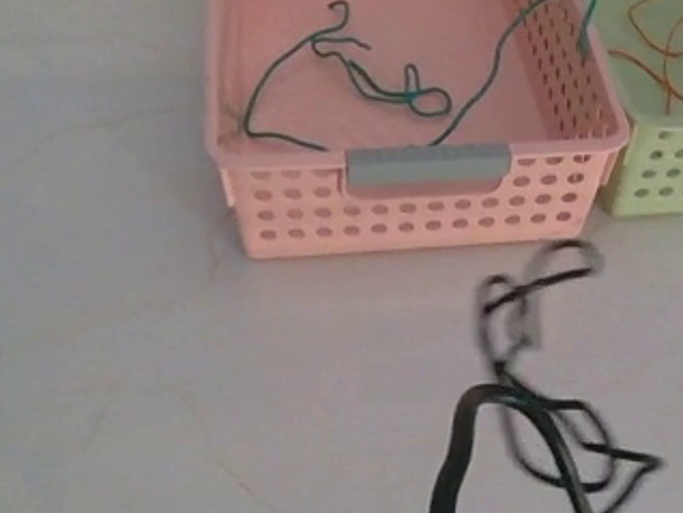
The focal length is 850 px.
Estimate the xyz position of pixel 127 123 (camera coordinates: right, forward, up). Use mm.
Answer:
(-131, 548, 81)

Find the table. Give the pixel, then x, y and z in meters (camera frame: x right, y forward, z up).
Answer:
(31, 456), at (-0.141, 0.397, -0.092)

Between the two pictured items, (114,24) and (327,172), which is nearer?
(327,172)

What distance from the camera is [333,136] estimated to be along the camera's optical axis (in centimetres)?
53.3

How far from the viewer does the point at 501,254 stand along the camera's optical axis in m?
0.473

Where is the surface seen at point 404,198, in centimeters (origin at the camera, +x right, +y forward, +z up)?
(3.3, 43.3, 2.9)

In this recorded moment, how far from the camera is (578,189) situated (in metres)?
0.441

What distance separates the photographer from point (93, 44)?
0.603 metres

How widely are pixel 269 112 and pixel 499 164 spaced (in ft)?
0.626

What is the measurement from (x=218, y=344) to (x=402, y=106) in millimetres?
208

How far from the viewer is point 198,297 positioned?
0.457 metres

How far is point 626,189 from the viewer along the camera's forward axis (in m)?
0.467

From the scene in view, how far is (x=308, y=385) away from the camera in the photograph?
41.8cm

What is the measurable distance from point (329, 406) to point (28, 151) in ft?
0.838

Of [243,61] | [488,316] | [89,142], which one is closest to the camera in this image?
[488,316]

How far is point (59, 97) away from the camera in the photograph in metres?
0.566

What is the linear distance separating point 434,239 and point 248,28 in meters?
0.233

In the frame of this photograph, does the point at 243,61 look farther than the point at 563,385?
Yes

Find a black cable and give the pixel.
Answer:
[548,436]

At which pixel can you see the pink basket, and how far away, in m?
(310, 209), 0.438 m
